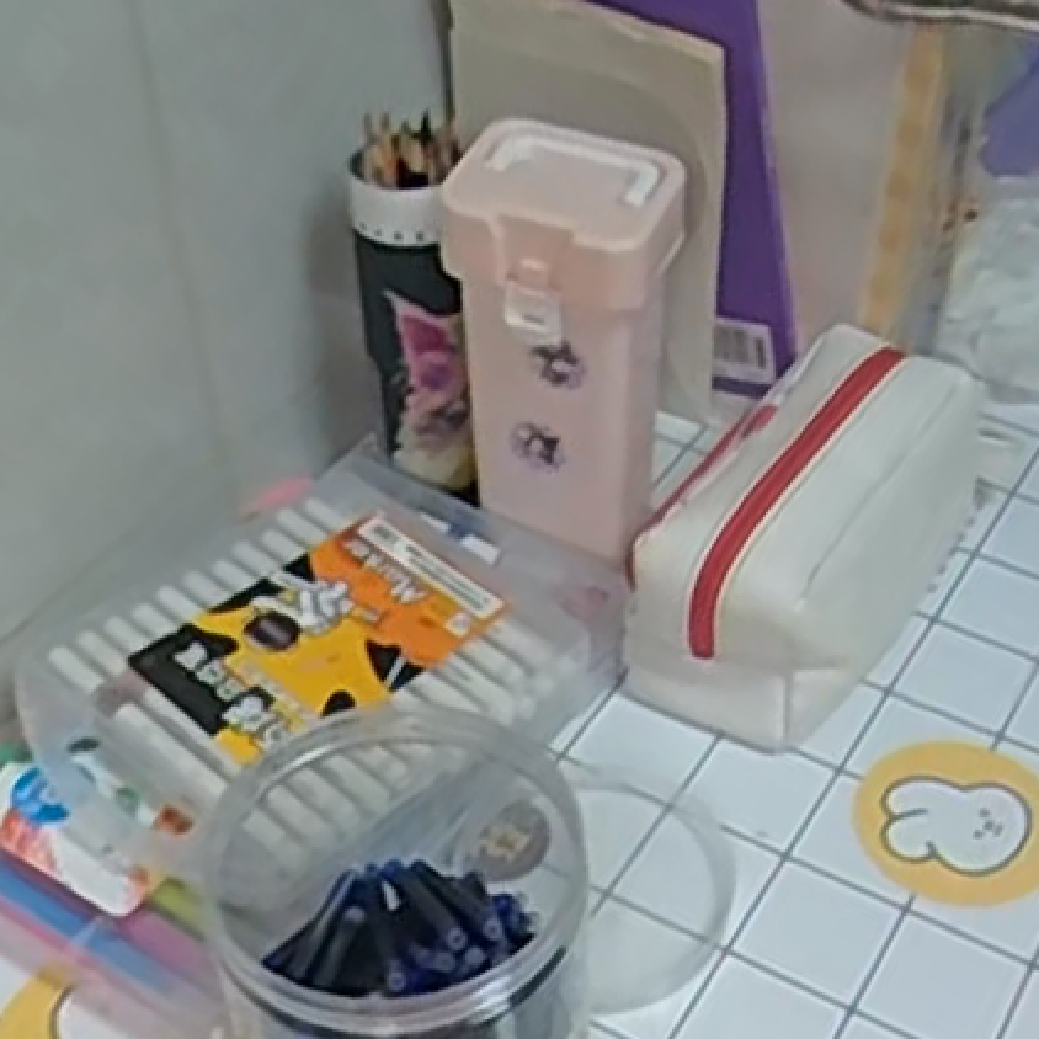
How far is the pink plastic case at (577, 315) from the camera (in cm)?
64.9
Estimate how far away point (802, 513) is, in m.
0.630
